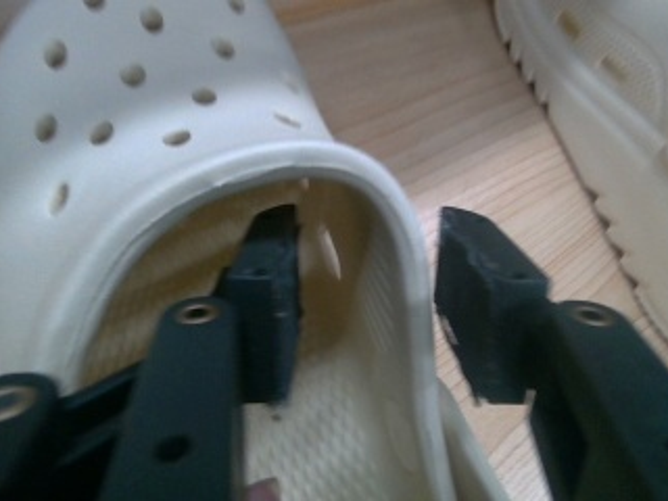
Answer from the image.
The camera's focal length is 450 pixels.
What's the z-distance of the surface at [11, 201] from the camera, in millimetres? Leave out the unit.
93
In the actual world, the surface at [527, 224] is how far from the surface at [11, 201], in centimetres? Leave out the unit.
19.3
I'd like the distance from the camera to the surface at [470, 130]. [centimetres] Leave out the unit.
22.6
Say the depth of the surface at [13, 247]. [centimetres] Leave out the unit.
8.9
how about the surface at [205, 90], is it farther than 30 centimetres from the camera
no
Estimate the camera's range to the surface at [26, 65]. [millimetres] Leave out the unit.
103
